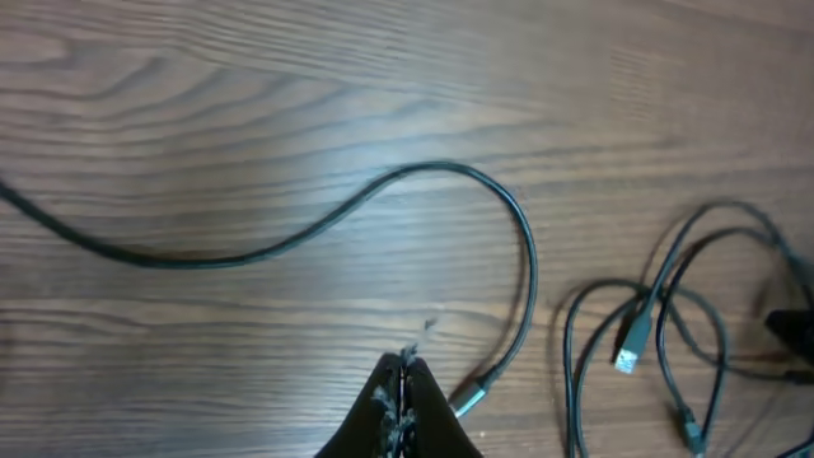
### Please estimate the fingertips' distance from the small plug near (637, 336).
Around 245 mm

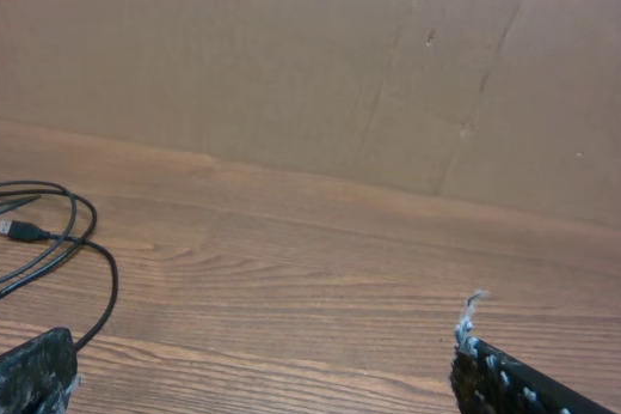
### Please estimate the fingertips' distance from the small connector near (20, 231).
Around 354 mm

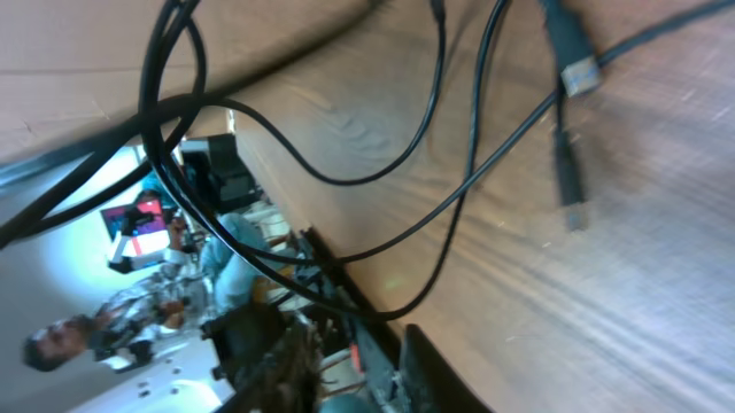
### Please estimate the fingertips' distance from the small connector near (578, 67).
Around 164 mm

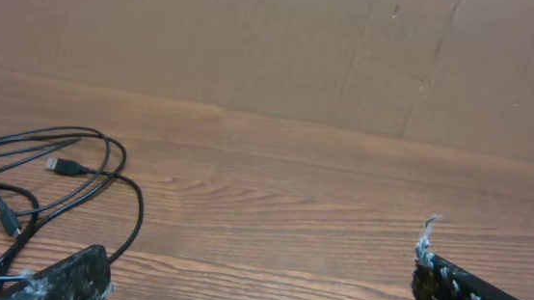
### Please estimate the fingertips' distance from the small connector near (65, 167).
Around 354 mm

